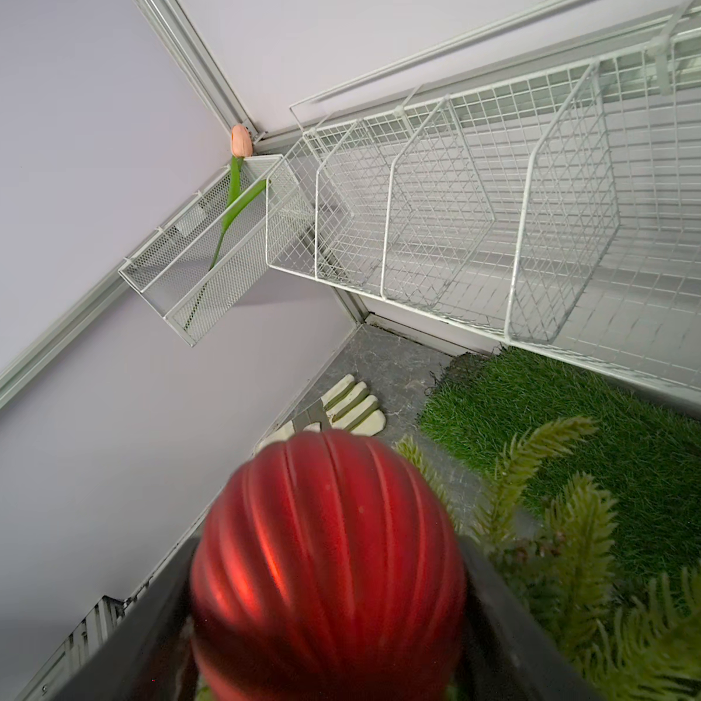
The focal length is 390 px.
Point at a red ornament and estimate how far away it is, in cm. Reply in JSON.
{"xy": [328, 578], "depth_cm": 6.4}
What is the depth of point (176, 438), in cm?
71.5
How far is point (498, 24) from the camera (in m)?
0.247
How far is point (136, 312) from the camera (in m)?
0.633
